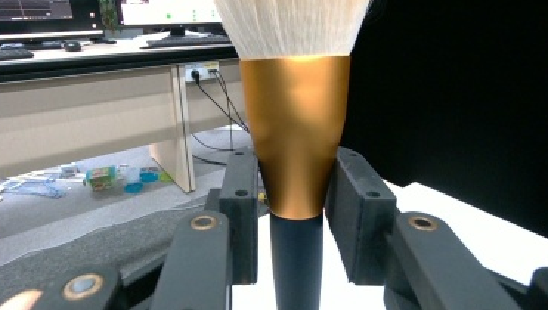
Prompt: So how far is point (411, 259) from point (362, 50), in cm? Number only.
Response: 119.6

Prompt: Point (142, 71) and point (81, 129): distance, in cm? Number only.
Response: 35.0

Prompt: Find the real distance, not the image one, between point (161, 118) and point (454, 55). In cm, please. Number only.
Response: 121.0

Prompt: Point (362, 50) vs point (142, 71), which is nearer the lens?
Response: point (362, 50)

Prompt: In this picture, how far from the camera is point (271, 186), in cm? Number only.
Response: 10.4

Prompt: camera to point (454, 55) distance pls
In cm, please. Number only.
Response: 92.4

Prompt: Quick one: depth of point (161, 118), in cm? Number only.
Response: 150.9

